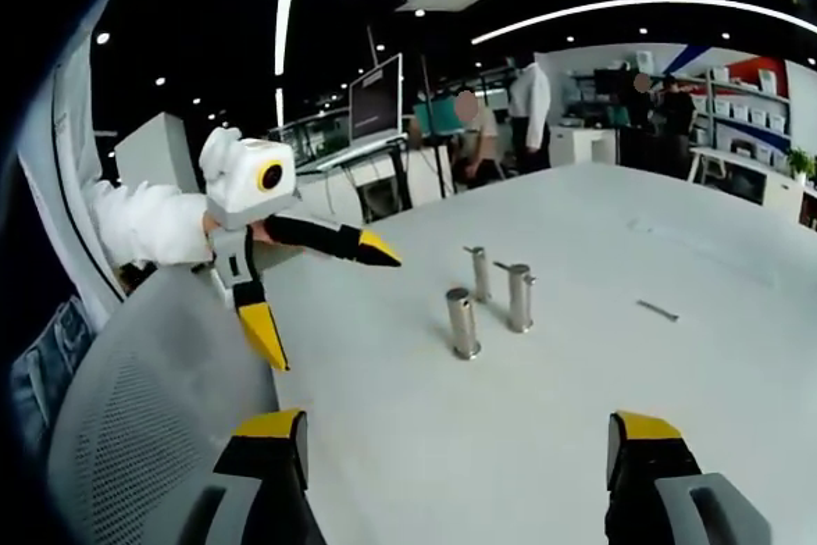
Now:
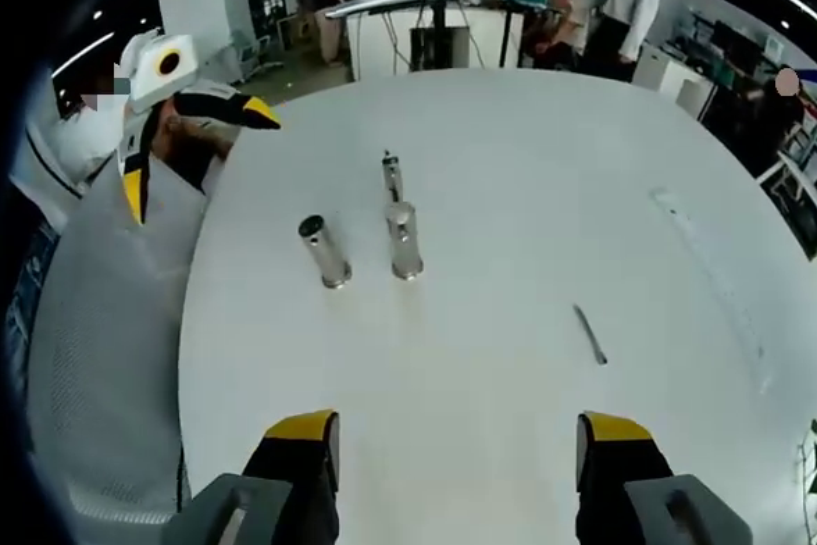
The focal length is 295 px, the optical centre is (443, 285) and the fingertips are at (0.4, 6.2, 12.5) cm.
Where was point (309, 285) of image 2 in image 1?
[448, 363]
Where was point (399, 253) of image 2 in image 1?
[516, 310]
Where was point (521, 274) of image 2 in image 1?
[595, 299]
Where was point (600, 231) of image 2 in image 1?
[619, 258]
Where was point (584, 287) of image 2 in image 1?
[635, 286]
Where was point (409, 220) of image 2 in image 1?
[527, 276]
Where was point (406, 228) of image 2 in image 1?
[526, 282]
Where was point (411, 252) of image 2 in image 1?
[524, 308]
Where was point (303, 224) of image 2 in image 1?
[449, 293]
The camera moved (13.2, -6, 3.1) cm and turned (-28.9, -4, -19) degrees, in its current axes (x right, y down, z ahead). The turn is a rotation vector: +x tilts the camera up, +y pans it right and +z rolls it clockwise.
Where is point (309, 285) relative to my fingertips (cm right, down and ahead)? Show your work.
Same point in image 1: (448, 363)
Lens distortion: small
Corrected for the turn = (448, 363) rotated by (28.9, 4, 19) degrees = (468, 215)
Disparity in x = 468 - 309 = 159 px
Pixels from centre = 468 - 443 = 25 px
Depth = (focal length · move right - pixels from centre · move ahead) / disparity = (295 · 13.2 - 25 · 3.1) / 159 = (3894 - 77.5) / 159 = 3816.5 / 159 = 24.0 cm
Right of the camera ≈ -11.8 cm
Down from the camera ≈ 0.0 cm
Offset = (right, down, depth) - fingertips = (-11.8, 0.0, 24.0) - (0.4, 6.2, 12.5) = (-12.2, -6.2, 11.5) cm
Would the fingertips close on that exact spot? no
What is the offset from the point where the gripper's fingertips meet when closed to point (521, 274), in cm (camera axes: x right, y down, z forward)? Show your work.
Same point in image 1: (595, 299)
Lens distortion: too large to triangulate
Estimated depth ≈ 23.9 cm
Right of the camera ≈ 6.5 cm
Down from the camera ≈ -0.9 cm
Offset = (right, down, depth) - fingertips = (6.5, -0.9, 23.9) - (0.4, 6.2, 12.5) = (6.1, -7.1, 11.4) cm
Would the fingertips close on that exact spot? no
